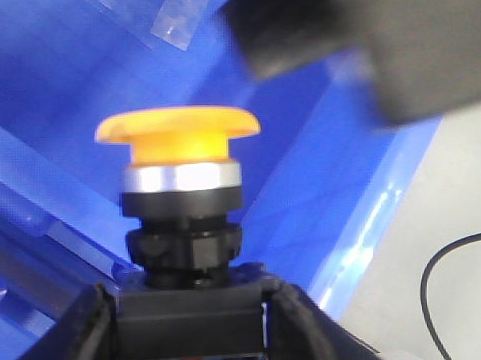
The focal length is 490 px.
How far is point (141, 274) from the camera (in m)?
0.125
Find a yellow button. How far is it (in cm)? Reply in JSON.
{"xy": [182, 135], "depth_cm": 11.1}
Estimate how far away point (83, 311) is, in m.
0.107
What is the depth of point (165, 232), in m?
0.114
